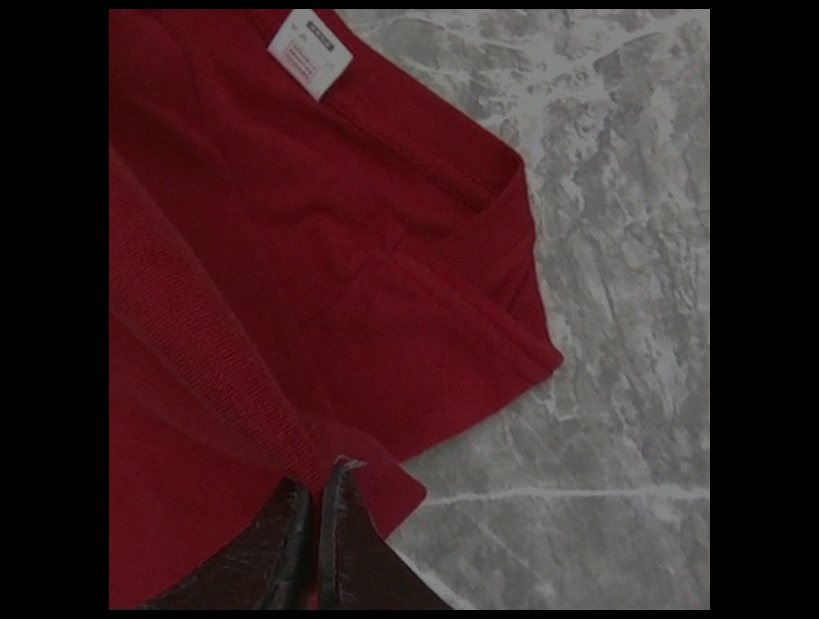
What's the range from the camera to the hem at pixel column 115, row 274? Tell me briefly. Roughly 12.9 cm from the viewpoint.
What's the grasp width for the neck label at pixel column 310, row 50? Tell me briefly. That'd be about 2.8 cm.
